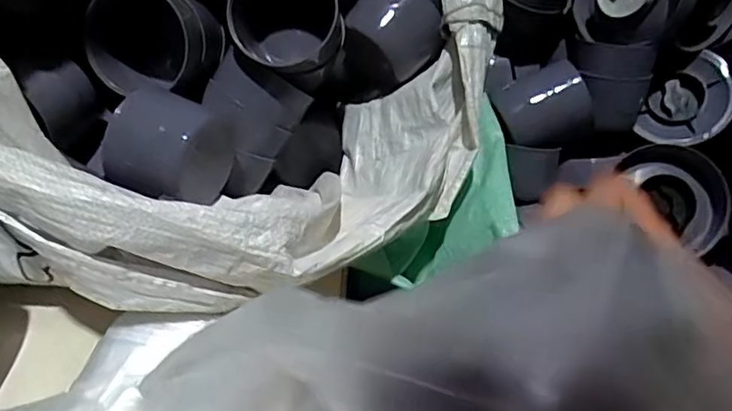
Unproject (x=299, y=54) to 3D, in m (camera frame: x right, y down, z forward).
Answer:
(-0.073, -0.165, 0.637)

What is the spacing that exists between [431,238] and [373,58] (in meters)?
0.21

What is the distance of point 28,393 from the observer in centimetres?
47.7

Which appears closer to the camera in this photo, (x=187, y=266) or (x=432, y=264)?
(x=187, y=266)

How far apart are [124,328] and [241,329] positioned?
0.854 feet

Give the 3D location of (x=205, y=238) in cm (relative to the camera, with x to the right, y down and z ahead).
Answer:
(-11.1, 2.3, 40.3)

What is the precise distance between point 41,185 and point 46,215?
0.02 meters

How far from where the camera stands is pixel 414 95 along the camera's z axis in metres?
0.63

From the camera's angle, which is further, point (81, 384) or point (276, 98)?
point (276, 98)

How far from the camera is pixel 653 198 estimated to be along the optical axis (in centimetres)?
76.1

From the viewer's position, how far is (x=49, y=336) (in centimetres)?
50.6

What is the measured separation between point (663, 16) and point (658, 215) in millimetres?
248

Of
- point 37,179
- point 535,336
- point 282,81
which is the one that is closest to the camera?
point 535,336

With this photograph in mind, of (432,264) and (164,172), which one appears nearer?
(164,172)

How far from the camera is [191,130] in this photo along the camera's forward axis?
1.756 ft

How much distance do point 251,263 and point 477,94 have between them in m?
0.32

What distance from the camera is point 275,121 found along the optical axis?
2.058 ft

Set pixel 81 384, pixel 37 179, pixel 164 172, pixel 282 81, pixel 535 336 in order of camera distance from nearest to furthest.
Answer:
pixel 535 336
pixel 37 179
pixel 81 384
pixel 164 172
pixel 282 81

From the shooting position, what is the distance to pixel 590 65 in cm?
74.3

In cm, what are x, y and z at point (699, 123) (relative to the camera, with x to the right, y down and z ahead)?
(46.2, -11.4, 80.9)

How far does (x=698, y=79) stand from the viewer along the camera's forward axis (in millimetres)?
845

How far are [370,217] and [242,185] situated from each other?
0.598ft

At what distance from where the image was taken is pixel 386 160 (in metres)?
0.65
